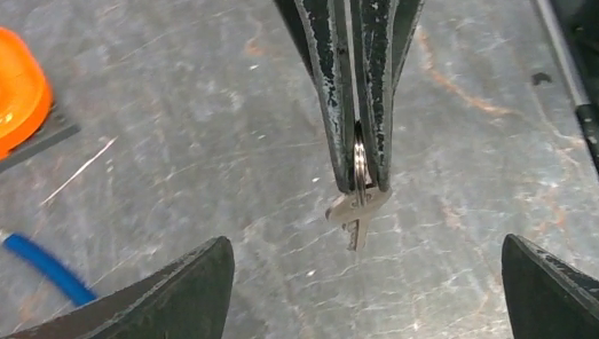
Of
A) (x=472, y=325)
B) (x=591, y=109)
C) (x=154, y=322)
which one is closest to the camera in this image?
(x=154, y=322)

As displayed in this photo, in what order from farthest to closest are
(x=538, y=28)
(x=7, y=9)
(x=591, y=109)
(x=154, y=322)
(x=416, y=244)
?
(x=7, y=9), (x=538, y=28), (x=591, y=109), (x=416, y=244), (x=154, y=322)

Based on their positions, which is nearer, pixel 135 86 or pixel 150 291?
pixel 150 291

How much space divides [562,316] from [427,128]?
304mm

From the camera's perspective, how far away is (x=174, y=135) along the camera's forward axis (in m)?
0.399

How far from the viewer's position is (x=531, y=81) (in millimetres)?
405

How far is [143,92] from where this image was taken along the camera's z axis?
42.5cm

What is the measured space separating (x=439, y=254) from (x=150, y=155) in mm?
226

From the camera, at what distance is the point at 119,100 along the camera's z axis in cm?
42.2

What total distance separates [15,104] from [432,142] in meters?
0.308

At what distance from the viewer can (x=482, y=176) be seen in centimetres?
36.0

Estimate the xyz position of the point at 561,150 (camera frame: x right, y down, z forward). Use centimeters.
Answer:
(20.7, -1.5, 36.7)

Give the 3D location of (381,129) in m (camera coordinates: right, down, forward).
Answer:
(0.020, -0.009, 0.116)

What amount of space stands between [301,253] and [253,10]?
0.243m

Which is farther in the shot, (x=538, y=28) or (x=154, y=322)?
(x=538, y=28)

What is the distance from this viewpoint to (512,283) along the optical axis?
0.128 meters

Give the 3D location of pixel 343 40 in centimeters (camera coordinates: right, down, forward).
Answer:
(1.0, -2.9, 11.1)

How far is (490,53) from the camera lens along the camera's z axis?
1.394ft

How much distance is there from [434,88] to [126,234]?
262 mm

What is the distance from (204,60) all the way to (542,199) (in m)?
0.298

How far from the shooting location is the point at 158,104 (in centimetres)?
41.7

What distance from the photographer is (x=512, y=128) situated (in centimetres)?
38.1

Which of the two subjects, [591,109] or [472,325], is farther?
[591,109]
